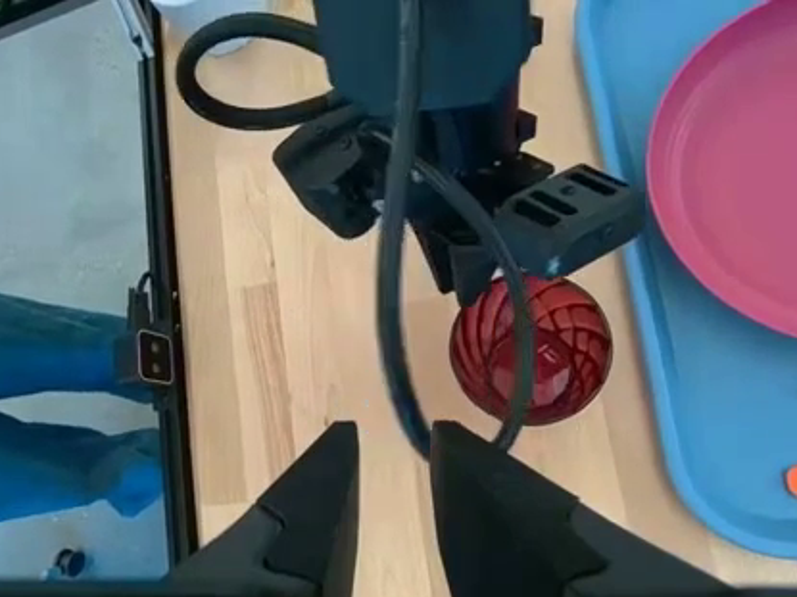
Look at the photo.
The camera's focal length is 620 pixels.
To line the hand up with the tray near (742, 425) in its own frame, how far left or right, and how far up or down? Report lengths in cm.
Right by 25.7 centimetres, down by 13.4 centimetres
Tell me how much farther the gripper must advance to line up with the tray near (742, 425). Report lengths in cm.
26.6 centimetres
